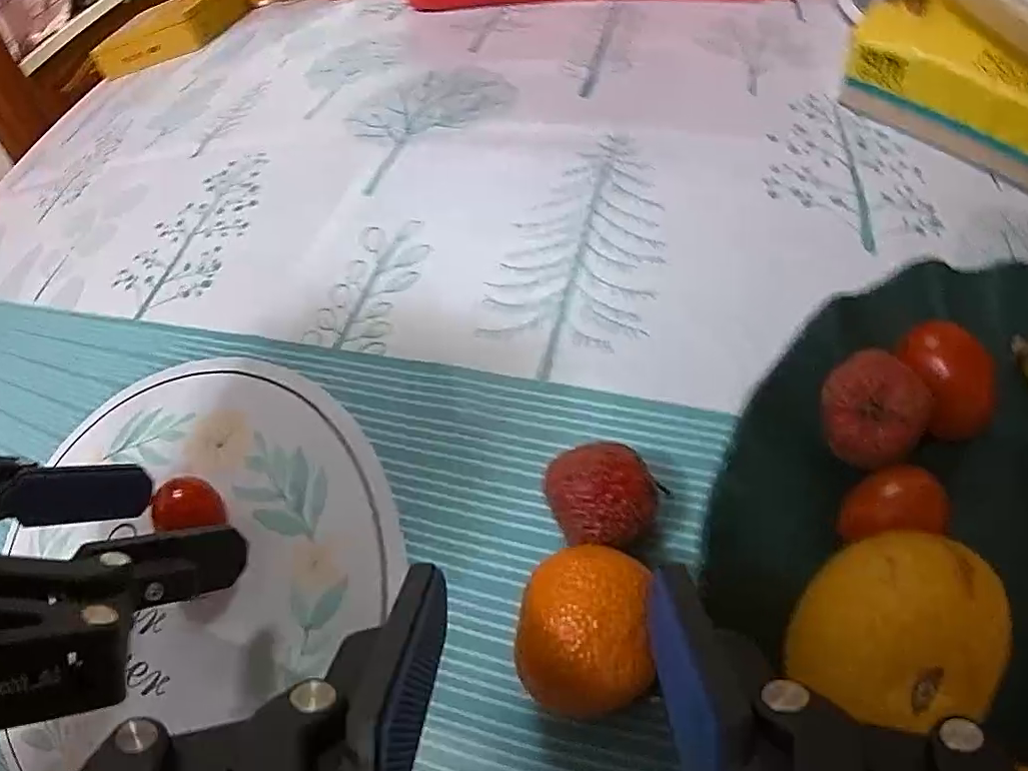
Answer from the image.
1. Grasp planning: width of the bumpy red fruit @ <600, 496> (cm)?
Around 3cm.
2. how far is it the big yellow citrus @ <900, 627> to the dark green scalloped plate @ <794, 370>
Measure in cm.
Around 8cm.
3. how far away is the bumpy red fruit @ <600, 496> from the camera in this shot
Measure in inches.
Around 6in.
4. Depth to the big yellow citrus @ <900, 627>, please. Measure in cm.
Around 10cm.
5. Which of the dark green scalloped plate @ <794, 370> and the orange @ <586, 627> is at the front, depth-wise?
The orange.
